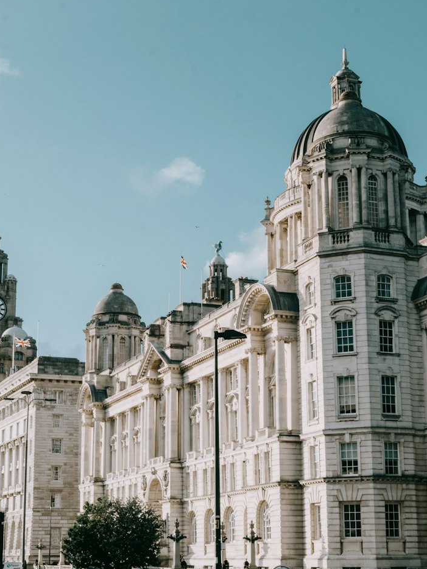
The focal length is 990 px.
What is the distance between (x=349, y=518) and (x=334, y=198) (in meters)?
21.4

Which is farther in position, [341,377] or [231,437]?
[231,437]

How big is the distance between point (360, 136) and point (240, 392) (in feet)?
71.8

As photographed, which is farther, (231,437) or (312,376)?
(231,437)

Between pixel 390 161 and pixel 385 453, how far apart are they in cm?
1975

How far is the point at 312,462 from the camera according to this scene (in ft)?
213

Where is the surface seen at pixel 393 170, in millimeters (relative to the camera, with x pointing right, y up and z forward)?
(12332, 7817, 67901)

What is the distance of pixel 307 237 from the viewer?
68.9m

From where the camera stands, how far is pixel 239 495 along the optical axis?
74.4m

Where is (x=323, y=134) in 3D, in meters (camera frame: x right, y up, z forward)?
(7.99, 10.91, 71.68)

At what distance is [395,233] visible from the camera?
66.1 meters

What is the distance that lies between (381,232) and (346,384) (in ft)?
34.3

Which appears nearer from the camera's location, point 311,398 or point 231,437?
point 311,398

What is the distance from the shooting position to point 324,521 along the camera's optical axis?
6239 cm

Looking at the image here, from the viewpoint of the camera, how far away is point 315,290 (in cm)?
6627

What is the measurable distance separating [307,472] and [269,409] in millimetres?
7638

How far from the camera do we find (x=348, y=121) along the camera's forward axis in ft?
232

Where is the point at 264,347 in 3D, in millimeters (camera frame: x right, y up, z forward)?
(3787, -4645, 73018)

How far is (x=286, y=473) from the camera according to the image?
6653 cm

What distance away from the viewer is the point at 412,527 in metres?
62.3

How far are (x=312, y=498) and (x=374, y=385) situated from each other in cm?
851
